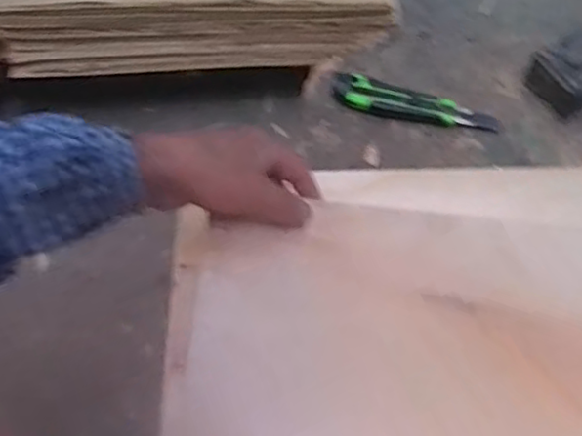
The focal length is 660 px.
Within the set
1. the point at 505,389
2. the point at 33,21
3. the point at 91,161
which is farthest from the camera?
the point at 33,21

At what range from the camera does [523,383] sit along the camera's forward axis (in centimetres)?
53.7

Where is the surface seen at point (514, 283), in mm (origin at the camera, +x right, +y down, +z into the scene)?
(194, 56, 557)

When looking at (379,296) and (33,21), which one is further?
(33,21)

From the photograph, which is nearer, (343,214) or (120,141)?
(120,141)

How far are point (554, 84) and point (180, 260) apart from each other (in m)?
0.447

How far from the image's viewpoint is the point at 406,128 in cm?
73.7

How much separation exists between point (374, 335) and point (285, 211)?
0.125 meters

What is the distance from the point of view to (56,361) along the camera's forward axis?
55.21 inches

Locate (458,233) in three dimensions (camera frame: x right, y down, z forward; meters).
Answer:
(0.145, 0.013, 0.554)

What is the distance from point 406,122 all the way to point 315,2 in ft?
2.418

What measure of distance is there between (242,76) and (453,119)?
856 millimetres

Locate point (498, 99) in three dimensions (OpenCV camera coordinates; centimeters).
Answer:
(24.9, -14.2, 74.6)

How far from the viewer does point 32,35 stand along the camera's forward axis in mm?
1398

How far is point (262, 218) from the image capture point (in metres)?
0.520

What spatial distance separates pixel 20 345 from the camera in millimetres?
1440

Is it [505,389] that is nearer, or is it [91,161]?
[91,161]

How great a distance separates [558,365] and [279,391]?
0.229 metres

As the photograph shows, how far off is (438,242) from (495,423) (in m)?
0.148

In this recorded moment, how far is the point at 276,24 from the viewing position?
4.643 feet

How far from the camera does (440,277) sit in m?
0.550

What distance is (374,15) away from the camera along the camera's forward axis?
139.7 centimetres

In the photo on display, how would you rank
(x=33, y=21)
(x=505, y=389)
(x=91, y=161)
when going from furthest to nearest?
1. (x=33, y=21)
2. (x=505, y=389)
3. (x=91, y=161)
